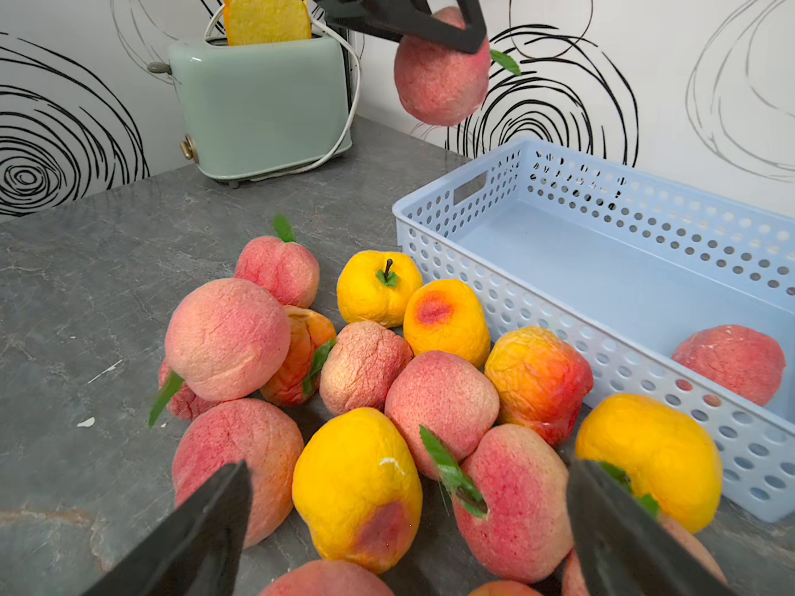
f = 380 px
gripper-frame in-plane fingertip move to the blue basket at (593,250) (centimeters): right: 21.2 / down: 10.0
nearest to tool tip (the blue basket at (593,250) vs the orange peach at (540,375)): orange peach
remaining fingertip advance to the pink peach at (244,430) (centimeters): 8.0
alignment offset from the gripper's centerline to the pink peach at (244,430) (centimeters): left: 8.8 / down: 7.6
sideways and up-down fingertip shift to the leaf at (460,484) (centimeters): right: 2.6 / down: 9.9
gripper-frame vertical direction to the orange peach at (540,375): down
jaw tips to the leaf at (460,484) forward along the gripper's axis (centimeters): 6.7
